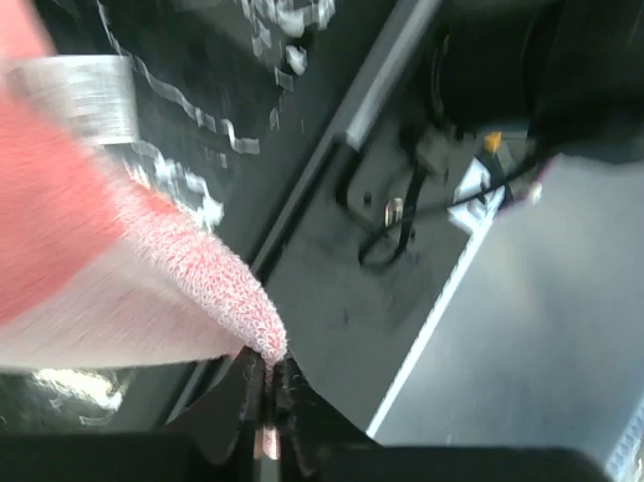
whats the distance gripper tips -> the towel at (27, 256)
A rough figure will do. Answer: 0.08 metres
